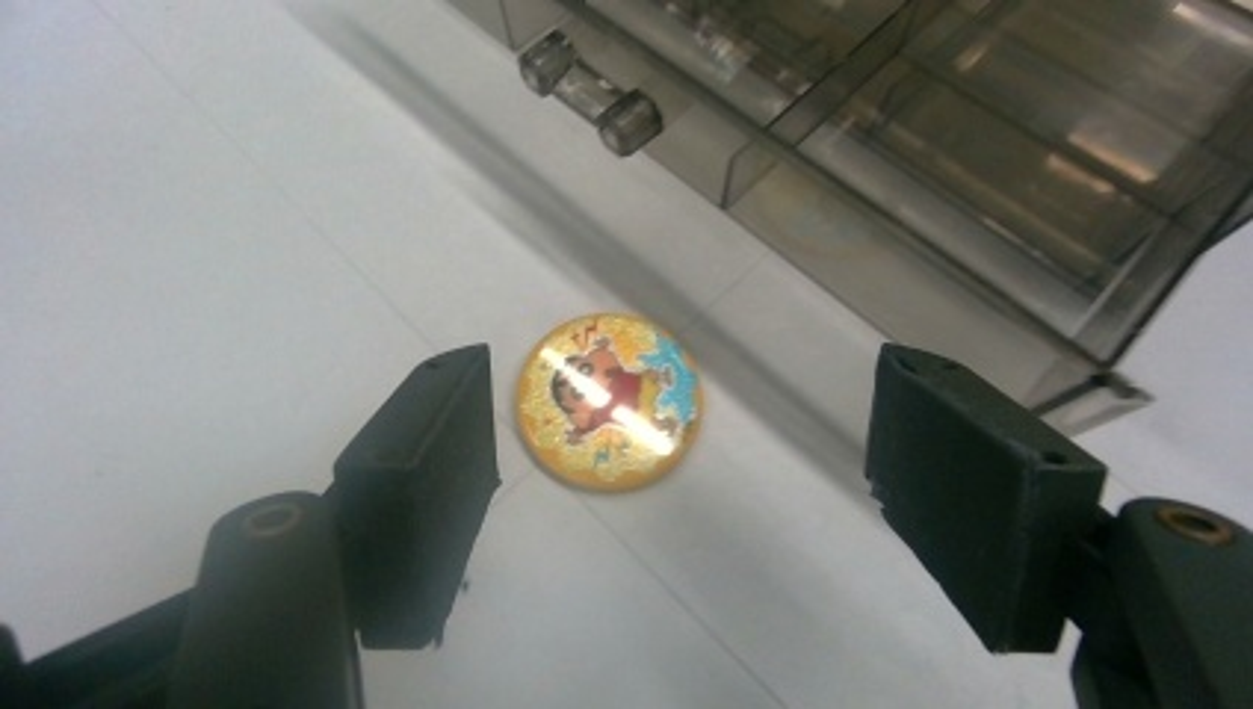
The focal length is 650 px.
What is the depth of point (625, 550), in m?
0.143
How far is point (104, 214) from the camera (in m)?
0.178
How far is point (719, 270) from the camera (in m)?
0.175
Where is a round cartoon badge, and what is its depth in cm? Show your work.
Position in the image: (607, 385)
Edge pixels: (518, 401), (701, 401)
Apparent size = 701 - 518 = 183 px
Actual size ≈ 4.3 cm
Depth = focal length × actual size / apparent size = 650 × 4.3 / 183 = 15.3 cm
